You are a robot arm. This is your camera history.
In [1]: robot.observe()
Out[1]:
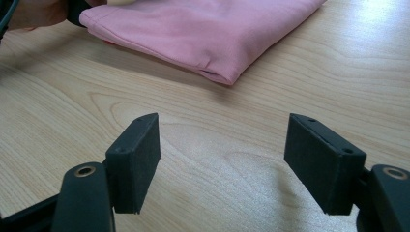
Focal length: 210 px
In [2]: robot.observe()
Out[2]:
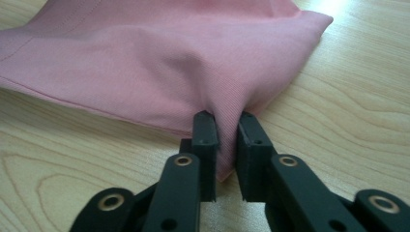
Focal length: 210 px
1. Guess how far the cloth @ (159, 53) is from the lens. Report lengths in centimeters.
10.7 cm
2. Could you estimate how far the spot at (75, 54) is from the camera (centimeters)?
11.6 cm
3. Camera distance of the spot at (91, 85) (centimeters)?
10.3 cm
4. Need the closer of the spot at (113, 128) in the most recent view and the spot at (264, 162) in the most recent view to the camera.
The spot at (264, 162) in the most recent view
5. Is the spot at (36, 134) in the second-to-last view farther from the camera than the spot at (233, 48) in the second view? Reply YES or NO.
YES
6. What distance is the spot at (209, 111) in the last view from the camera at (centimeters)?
9.8 cm
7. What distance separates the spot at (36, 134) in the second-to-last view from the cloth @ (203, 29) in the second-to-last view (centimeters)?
15.0 cm
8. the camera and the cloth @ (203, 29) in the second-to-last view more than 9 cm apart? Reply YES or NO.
YES
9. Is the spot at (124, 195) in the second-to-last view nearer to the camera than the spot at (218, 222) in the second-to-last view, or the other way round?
The spot at (124, 195) in the second-to-last view
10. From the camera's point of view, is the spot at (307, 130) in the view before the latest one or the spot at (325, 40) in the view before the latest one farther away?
The spot at (325, 40) in the view before the latest one
